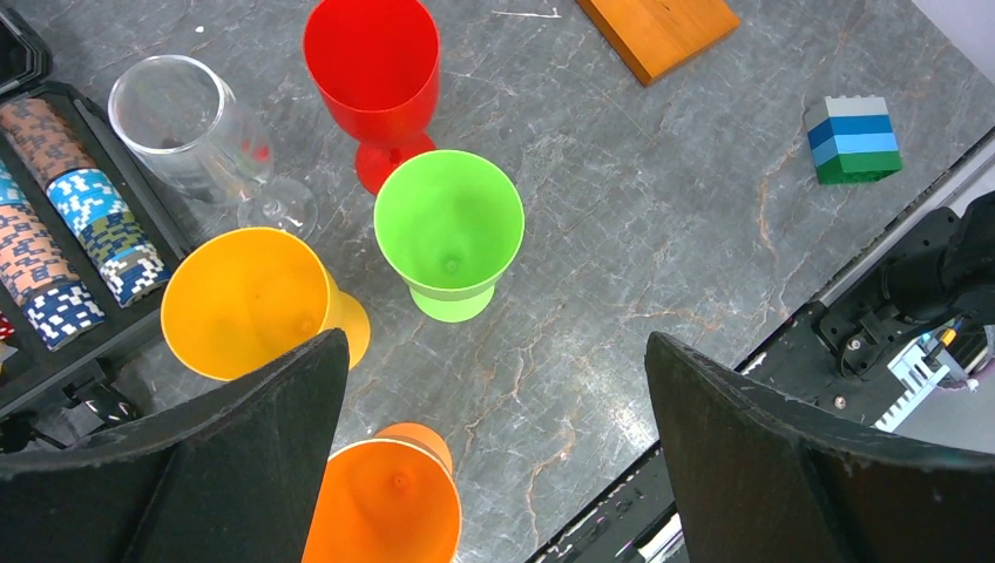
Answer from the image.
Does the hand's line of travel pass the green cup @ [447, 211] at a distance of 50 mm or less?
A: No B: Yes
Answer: A
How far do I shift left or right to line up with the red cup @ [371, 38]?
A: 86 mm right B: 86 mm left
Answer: B
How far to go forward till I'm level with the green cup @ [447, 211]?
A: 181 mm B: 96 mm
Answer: A
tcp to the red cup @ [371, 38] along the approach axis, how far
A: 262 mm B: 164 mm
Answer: A
